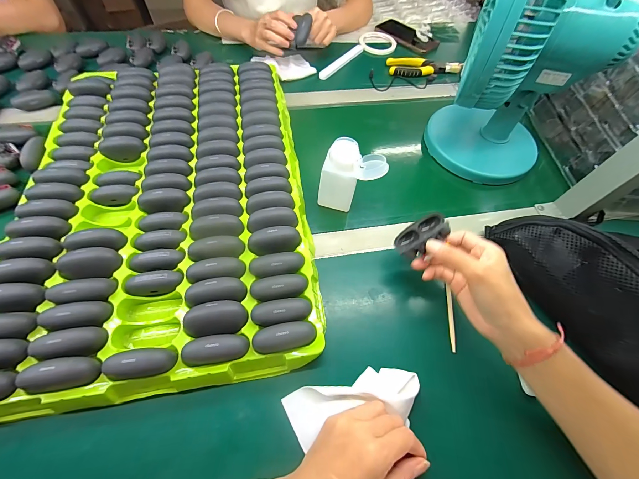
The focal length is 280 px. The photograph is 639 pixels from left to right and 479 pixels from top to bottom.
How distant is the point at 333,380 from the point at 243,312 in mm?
128

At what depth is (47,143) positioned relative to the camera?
1.445 feet

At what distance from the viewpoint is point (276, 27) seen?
0.555 metres

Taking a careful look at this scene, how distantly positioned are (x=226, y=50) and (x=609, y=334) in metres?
0.870

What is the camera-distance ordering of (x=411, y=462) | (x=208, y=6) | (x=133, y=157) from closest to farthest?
(x=411, y=462)
(x=133, y=157)
(x=208, y=6)

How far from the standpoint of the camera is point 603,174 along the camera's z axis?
1.262 feet

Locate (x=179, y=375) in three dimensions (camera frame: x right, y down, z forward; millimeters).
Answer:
(-146, 142, 289)

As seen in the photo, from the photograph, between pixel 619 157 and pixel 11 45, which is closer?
pixel 619 157

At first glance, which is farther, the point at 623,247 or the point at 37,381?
the point at 623,247

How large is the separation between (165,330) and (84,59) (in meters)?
0.635

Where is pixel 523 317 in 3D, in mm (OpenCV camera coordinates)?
(201, 77, 273)

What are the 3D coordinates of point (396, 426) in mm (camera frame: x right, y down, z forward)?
(74, 181, 267)

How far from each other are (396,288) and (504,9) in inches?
13.12

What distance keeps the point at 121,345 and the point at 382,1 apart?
1.093 metres

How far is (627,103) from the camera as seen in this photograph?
16.03 inches

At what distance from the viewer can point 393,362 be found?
0.326m

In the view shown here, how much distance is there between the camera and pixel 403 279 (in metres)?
0.379

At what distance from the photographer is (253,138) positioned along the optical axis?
0.459m

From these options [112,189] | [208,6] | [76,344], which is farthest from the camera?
[208,6]

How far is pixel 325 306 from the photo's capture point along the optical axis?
1.180 feet

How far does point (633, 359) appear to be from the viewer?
309 mm

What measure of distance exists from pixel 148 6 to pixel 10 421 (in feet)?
8.227

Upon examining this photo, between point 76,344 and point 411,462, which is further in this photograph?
point 76,344
